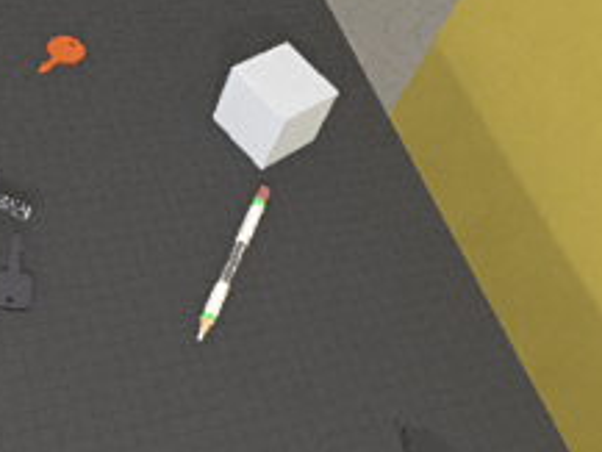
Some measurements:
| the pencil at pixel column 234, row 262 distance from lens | 60 centimetres. |
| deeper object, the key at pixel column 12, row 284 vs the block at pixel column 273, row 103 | The block. |
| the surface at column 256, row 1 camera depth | 77 centimetres. |
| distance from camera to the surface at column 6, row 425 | 49 centimetres. |
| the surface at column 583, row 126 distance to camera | 81 centimetres. |
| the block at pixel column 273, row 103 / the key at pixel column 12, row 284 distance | 21 centimetres. |
